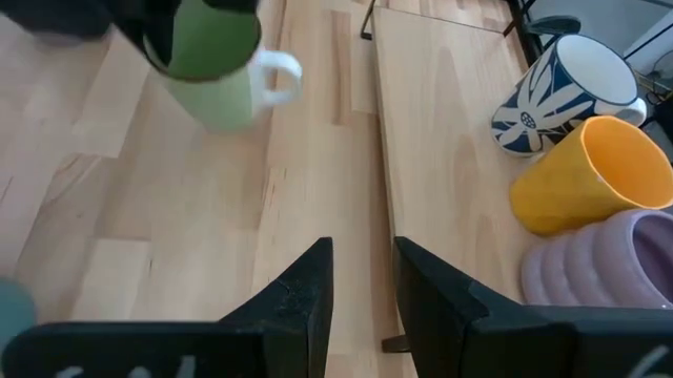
the fingertips are the origin. camera axes are x right, y down, z forward. where is the white patterned mug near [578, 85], in metres?

(0.200, -0.110, 0.182)

Please state where the handle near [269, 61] is relative to the camera as three numbers (x, y, z) in metres, using axes x right, y down, z forward.

(-0.051, -0.104, 0.273)

